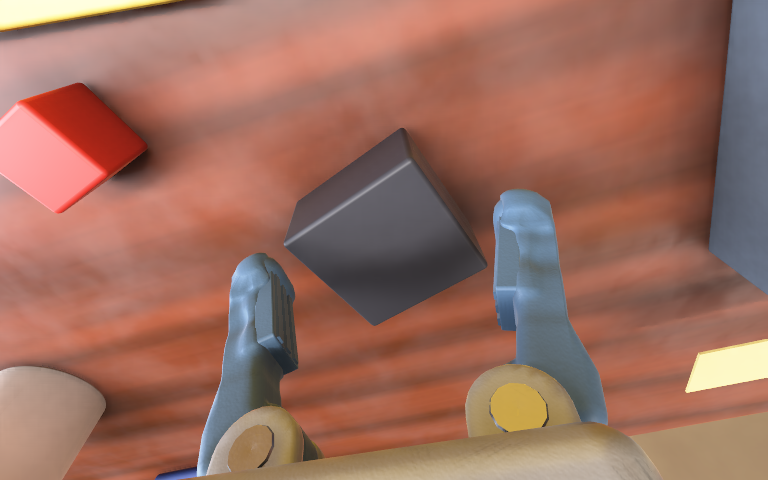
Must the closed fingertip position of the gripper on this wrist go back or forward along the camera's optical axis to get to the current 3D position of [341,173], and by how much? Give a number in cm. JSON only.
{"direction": "forward", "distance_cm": 2.7}

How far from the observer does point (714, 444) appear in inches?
53.10

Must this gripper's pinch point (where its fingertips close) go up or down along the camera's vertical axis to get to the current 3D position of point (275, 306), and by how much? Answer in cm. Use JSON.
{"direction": "down", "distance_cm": 1.7}

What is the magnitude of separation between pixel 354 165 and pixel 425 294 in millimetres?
63

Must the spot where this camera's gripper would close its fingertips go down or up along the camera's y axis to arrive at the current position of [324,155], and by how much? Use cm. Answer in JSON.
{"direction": "up", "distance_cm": 3.9}

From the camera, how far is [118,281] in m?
0.186

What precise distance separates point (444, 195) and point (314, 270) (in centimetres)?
6.0

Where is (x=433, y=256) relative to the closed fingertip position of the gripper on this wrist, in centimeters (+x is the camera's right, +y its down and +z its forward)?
(1.9, 0.4, 1.8)

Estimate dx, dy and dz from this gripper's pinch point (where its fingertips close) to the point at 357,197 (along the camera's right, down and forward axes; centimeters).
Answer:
(-1.0, -1.7, 0.1)

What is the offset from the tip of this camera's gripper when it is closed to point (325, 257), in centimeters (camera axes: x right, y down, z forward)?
(-2.4, 0.4, 1.6)

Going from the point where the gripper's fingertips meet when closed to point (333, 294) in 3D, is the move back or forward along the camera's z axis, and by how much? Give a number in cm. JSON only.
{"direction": "forward", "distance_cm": 7.5}

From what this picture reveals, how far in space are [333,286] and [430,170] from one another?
62 millimetres

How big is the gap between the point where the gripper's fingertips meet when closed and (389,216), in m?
0.013

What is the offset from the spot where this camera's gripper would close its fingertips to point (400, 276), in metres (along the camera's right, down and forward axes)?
(0.006, 0.013, 0.023)

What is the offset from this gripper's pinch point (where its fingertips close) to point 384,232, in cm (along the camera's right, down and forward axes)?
(-0.1, -0.5, 1.0)

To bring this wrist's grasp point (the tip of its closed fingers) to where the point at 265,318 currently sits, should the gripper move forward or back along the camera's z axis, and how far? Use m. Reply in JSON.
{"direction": "back", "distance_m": 0.025}

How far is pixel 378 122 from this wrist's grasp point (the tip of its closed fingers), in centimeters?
5.5

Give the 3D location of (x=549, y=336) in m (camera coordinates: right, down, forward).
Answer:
(0.033, 0.019, 0.070)

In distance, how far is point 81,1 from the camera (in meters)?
0.109

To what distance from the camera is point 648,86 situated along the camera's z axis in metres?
0.140
